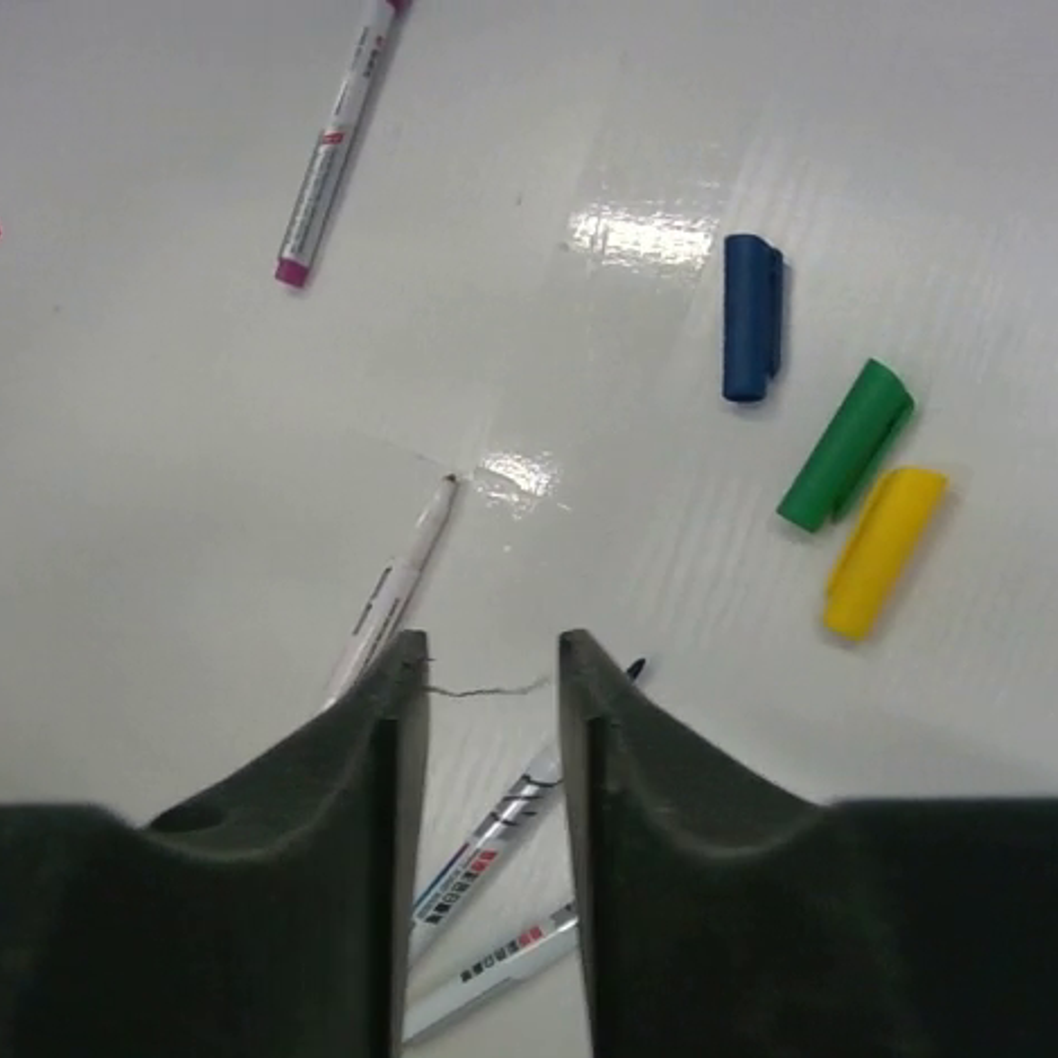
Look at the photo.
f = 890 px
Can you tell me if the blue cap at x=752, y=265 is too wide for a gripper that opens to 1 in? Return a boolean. False
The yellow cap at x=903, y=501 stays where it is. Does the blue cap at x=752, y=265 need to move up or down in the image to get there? Down
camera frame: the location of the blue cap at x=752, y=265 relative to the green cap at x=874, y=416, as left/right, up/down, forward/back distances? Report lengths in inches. 0.9 in left, 1.6 in up and 0.7 in forward
